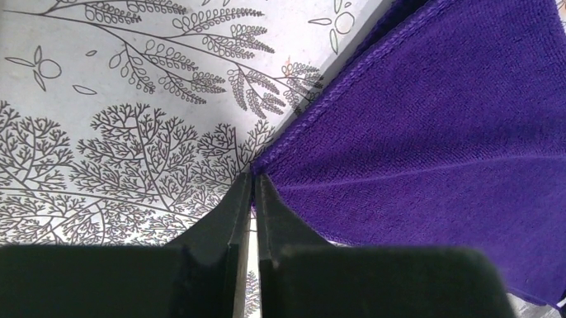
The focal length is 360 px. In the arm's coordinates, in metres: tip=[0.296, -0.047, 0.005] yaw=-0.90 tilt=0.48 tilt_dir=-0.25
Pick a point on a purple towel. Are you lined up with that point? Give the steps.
Purple towel: at (443, 151)
Going straight down, the gripper lands at: (252, 179)
Gap right in the image ≈ 0.100 m
Gap up in the image ≈ -0.007 m (measured in the arm's xy plane; from this camera angle, the point appears above the landing spot)
Image right, in the arm's axes = (cos(yaw), sin(yaw)) = (cos(-0.90), sin(-0.90)) = (0.622, -0.783)
Image up, in the arm's axes = (-sin(yaw), cos(yaw)) = (0.783, 0.622)
Move = gap right × image right + gap up × image up = 0.100 × (0.622, -0.783) + (-0.007) × (0.783, 0.622) = (0.057, -0.083) m
Goal = tip + move = (0.296, -0.047) + (0.057, -0.083) = (0.353, -0.130) m
Length of the move = √(0.057² + (-0.083)²) = 0.101 m
Lined up (within 0.02 m)? 0.101 ≥ 0.02, so no
